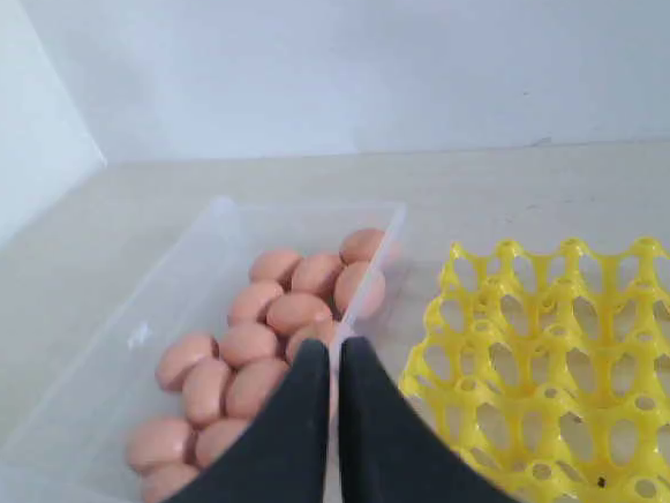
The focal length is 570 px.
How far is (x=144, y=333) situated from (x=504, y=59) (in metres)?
0.462

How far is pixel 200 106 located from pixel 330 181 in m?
0.256

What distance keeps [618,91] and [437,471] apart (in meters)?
0.602

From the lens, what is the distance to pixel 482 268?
19.92 inches

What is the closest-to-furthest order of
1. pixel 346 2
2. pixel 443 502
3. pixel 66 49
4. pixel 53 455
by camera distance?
pixel 443 502 < pixel 53 455 < pixel 346 2 < pixel 66 49

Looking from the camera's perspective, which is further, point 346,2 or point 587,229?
point 346,2

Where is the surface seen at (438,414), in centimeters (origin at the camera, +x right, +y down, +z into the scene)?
(7.2, 11.3, 40.2)

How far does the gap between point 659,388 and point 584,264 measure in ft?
0.441

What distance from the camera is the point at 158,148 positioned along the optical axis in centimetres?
97.8

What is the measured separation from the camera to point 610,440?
1.213 feet

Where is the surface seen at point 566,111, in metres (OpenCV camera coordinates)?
(0.251, -0.152, 0.612)

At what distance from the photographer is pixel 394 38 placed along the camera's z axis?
645mm

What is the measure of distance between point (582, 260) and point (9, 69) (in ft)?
2.971

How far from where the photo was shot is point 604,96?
58.4 cm

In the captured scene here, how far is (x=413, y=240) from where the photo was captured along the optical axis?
591mm

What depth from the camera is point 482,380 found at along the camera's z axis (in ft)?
1.349

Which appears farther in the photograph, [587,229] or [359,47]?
[359,47]

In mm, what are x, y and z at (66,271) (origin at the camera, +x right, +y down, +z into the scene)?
(-380, 28, 814)

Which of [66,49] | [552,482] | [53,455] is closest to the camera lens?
[552,482]

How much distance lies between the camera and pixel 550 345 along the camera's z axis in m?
0.414

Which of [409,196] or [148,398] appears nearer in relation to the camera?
[148,398]

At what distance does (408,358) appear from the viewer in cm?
44.0

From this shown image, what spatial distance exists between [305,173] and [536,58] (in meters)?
0.350
